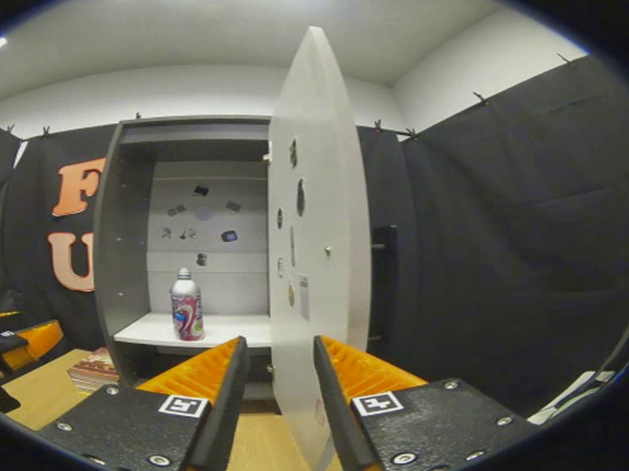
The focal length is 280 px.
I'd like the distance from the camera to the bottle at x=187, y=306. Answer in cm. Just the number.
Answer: 41
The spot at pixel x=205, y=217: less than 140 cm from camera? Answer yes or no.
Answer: yes
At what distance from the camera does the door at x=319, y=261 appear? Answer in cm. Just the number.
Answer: 17
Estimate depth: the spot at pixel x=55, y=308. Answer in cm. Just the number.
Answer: 56
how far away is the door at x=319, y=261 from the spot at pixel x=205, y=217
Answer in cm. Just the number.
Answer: 54
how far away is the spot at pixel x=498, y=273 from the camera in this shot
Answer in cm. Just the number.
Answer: 79
